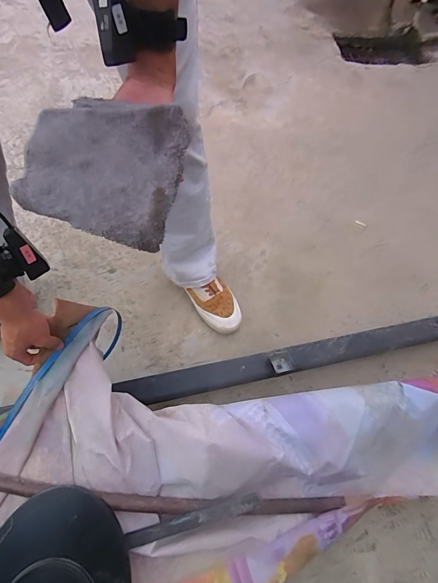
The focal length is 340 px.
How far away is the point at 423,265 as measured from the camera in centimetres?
104.7

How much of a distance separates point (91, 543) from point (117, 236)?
0.454 m

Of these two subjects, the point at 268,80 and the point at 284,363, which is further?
the point at 268,80

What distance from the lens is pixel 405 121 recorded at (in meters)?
1.499

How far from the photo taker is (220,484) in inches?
21.59

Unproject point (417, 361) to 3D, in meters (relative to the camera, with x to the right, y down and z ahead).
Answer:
(0.460, 0.164, 0.851)

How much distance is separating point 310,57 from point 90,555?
216.5 centimetres

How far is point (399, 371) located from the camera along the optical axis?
83.3 cm

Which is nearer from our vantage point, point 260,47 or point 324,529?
point 324,529

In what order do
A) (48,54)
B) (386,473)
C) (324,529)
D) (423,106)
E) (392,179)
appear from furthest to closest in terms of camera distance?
(423,106)
(48,54)
(392,179)
(386,473)
(324,529)

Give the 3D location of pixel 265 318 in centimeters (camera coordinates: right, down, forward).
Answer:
(11.7, 6.9, 90.9)

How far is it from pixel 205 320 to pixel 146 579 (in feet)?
1.665

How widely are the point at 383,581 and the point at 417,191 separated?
1.132 metres

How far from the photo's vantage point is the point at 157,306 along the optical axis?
0.880m

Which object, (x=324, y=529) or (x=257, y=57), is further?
(x=257, y=57)

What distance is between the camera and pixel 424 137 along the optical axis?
1466 mm

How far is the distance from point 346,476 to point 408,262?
66.8cm

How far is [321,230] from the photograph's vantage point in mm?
1072

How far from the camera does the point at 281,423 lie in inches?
22.20

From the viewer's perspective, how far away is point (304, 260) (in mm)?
1022

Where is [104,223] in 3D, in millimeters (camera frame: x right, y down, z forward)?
(-132, -78, 375)

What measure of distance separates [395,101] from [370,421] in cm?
150.8

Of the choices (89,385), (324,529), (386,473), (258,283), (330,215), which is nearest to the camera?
(89,385)
